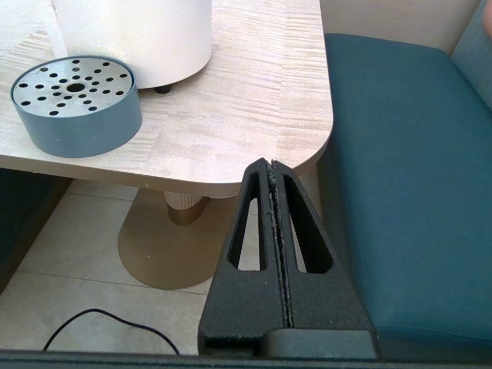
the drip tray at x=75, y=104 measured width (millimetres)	111
